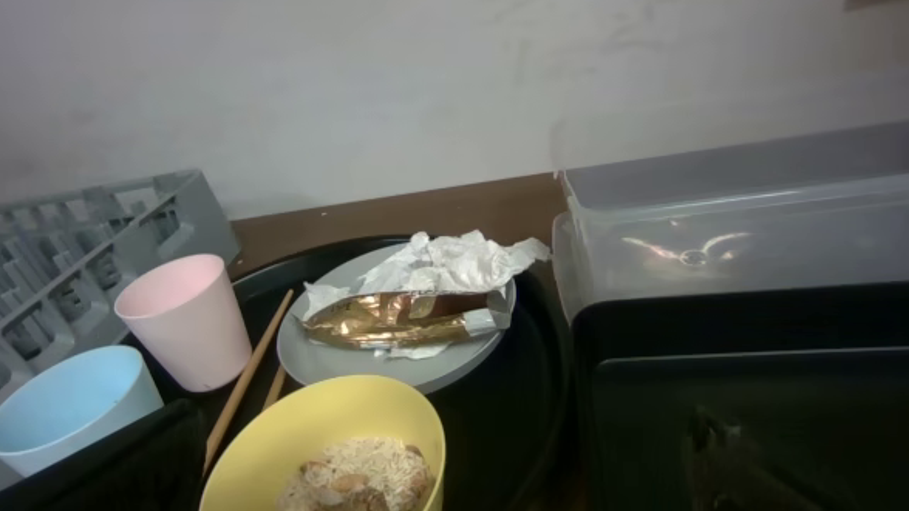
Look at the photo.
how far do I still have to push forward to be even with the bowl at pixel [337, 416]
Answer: Approx. 15.2 centimeters.
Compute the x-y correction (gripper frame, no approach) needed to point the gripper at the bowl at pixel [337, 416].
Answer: Go 6.1 centimeters to the left and 14.2 centimeters down.
